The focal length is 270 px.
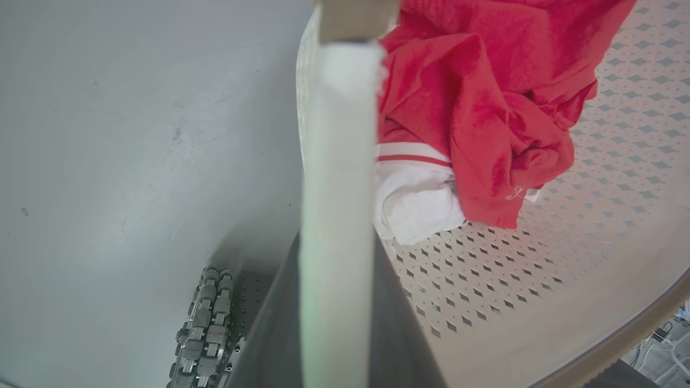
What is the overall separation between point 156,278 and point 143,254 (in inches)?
1.97

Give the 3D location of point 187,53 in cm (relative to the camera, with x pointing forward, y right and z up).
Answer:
(33.9, -20.4, 17.3)

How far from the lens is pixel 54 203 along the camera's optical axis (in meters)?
0.350

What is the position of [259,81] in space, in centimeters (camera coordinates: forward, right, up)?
(37.0, -11.8, 14.8)

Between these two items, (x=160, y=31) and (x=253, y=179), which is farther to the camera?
(x=253, y=179)

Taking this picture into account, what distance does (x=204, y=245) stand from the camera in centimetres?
43.4

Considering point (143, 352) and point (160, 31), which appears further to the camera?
point (143, 352)

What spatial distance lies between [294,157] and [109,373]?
0.532 meters

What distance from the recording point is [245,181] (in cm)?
42.0

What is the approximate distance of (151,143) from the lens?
357 mm

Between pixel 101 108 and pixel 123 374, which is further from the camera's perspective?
pixel 123 374

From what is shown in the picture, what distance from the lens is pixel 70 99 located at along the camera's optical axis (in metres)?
0.317

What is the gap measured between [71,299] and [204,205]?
0.872ft

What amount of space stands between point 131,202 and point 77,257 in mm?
126

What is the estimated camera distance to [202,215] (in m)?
0.416

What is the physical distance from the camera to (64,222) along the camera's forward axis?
36.1 cm

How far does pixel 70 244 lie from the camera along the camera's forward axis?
14.64 inches

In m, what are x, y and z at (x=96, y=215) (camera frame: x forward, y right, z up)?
(0.369, -0.358, -0.043)

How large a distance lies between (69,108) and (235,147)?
0.207 m

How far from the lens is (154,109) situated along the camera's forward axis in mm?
346

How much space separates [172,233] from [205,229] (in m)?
0.048
